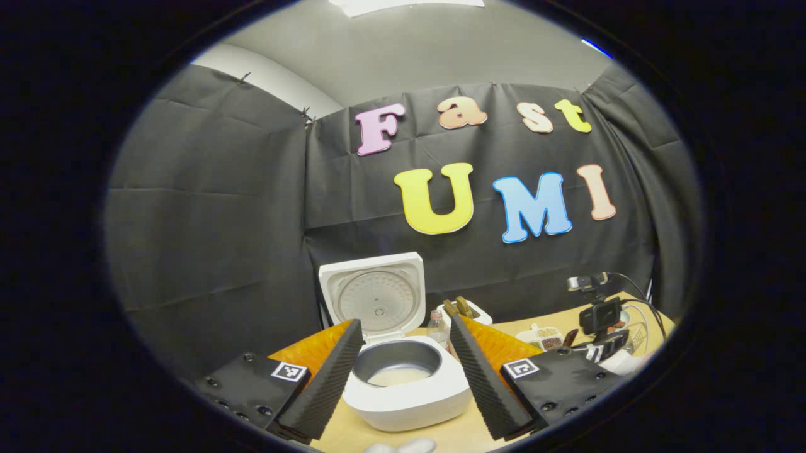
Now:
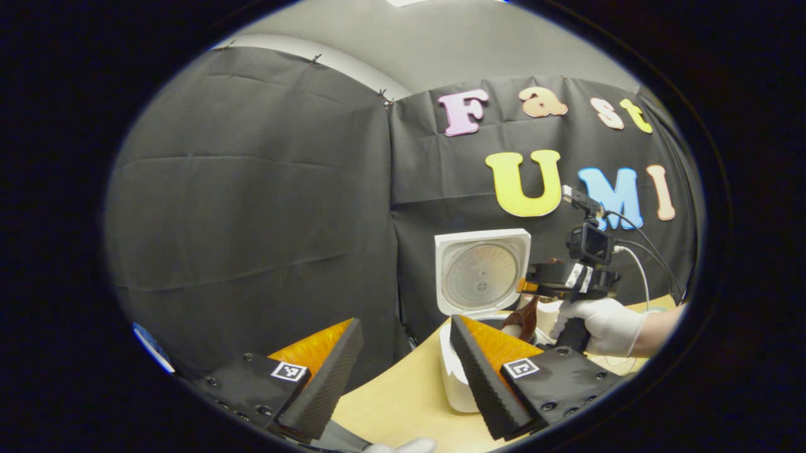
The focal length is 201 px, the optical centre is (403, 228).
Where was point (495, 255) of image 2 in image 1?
[386, 282]
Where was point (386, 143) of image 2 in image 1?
[301, 165]
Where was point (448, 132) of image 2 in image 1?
[360, 151]
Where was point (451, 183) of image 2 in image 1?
[360, 204]
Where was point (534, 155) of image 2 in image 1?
[444, 169]
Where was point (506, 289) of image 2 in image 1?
[408, 313]
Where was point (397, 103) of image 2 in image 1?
[317, 122]
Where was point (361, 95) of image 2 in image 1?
[280, 116]
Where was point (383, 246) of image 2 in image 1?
[298, 272]
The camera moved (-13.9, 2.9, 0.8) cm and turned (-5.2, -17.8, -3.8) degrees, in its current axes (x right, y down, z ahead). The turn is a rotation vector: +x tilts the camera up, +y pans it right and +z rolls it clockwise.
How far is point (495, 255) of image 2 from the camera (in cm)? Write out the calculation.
In image 1: (386, 282)
Lens distortion: too large to triangulate
Depth by eye ~ 47.8 cm
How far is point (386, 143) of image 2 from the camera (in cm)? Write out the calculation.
In image 1: (301, 165)
Lens distortion: too large to triangulate
Depth by eye ~ 112.6 cm
